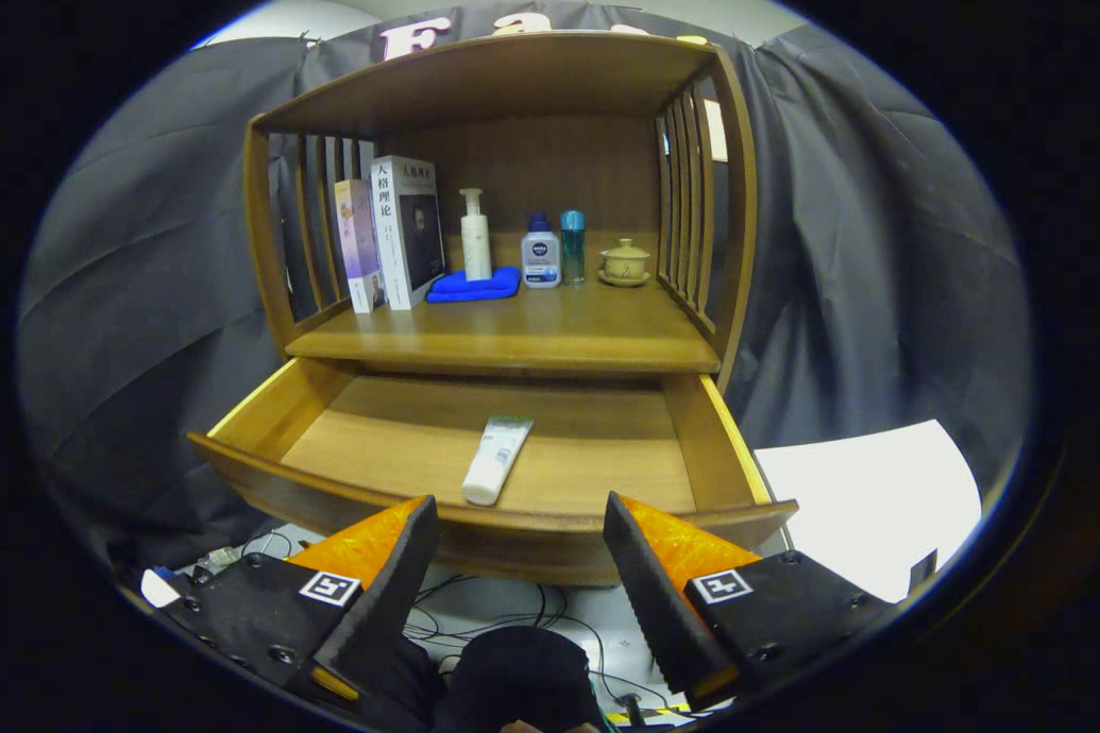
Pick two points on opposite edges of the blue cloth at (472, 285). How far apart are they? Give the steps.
Actual size ≈ 13.6 cm
Opposite edges: (431, 290), (518, 281)
Size in the image = √((518 − 431)² + (290 − 281)²) = 87 px
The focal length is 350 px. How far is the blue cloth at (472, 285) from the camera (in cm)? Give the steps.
Depth = focal length × actual size ÷ size in the image = 350 × 13.6 ÷ 87 = 54.7 cm
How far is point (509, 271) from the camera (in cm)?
60.0
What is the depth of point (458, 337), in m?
0.394
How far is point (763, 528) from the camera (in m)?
0.152
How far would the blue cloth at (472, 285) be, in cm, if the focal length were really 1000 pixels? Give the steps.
Depth = focal length × actual size ÷ size in the image = 1000 × 13.6 ÷ 87 = 156.3 cm
